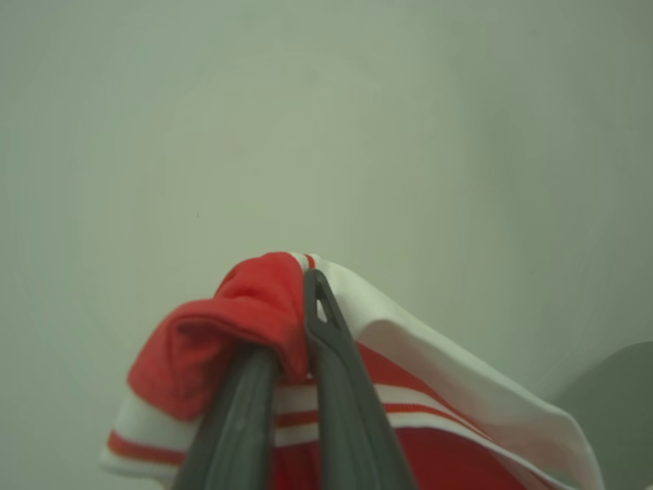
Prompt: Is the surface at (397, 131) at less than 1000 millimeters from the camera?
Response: Yes.

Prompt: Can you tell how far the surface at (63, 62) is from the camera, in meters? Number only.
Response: 0.407

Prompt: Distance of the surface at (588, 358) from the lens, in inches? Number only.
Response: 28.5

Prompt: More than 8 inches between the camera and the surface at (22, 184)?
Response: Yes.

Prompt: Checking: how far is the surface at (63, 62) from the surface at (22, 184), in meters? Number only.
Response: 0.163

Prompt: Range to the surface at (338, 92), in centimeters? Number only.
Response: 54.5

